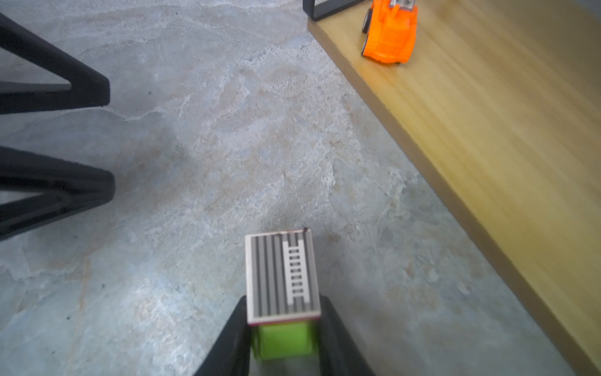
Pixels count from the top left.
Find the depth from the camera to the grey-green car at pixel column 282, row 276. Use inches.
3.0 inches
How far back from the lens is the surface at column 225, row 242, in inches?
4.6 inches
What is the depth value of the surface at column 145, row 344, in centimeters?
10.1 centimeters
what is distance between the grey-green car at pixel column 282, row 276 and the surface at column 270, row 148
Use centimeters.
8.0 centimeters
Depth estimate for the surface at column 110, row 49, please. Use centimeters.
16.3 centimeters
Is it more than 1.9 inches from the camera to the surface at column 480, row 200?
yes
